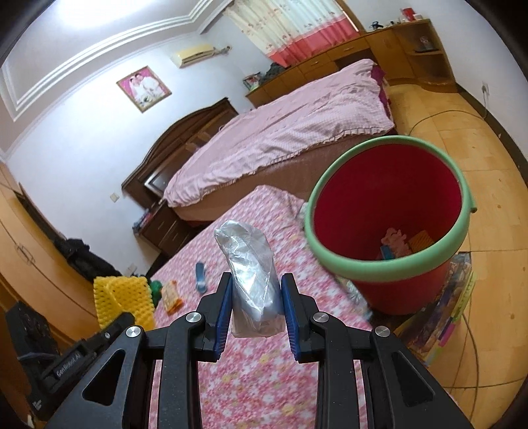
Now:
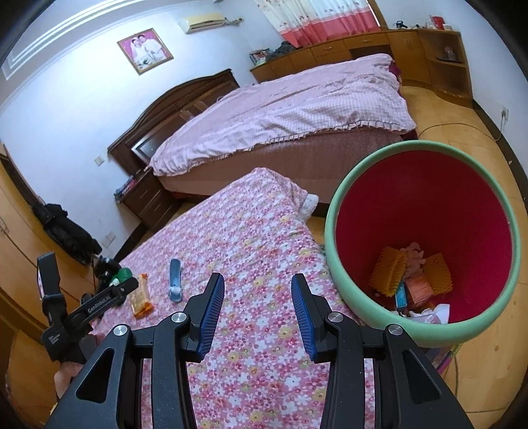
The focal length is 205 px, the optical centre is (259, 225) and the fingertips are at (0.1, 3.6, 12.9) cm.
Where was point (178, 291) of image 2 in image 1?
[203, 285]
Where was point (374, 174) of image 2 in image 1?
[343, 174]
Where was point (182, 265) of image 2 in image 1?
[206, 267]
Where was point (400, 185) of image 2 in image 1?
[369, 178]
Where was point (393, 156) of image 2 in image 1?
[358, 155]
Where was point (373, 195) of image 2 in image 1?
[346, 191]
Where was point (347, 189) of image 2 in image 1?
[321, 189]
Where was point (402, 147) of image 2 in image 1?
[364, 145]
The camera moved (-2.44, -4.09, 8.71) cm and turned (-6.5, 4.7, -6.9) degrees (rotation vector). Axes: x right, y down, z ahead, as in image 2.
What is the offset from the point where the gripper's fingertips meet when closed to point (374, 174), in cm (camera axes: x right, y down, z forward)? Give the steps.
In image 1: (343, 174)
Lens distortion: too large to triangulate
Depth by eye ~ 23.4 cm
Right of the camera ~ 15.2 cm
Down from the camera ~ -6.8 cm
Offset = (right, down, depth) - fingertips = (15.2, -6.8, 23.4) - (0.1, 3.6, 12.9) = (15.1, -10.4, 10.5) cm
Is that point where the fingertips would close? no
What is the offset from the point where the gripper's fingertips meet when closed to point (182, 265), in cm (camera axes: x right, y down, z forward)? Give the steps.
In image 1: (206, 267)
Lens distortion: small
Corrected for the turn = (206, 267) rotated by (6.5, -4.7, 6.9) degrees = (185, 236)
Shift in y = 236 - 265 = -29 px
Pixels from centre = 236 - 225 = 11 px
Depth = (focal length * move down - pixels from centre * move ahead) / shift = (205 * (-4.09) - 11 * 8.71) / (-29) = (-838.45 - 95.81) / (-29) = -934.26 / (-29) = 32.2 cm
Right of the camera ~ -12.8 cm
Down from the camera ~ 6.7 cm
Offset = (right, down, depth) - fingertips = (-12.8, 6.7, 32.2) - (0.1, 3.6, 12.9) = (-12.9, 3.1, 19.3) cm
Is that point where the fingertips would close? no
